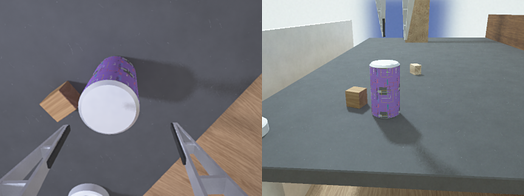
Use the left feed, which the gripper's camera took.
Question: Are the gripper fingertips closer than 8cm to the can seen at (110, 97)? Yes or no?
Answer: yes

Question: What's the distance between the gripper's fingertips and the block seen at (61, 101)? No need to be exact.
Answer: 17cm.

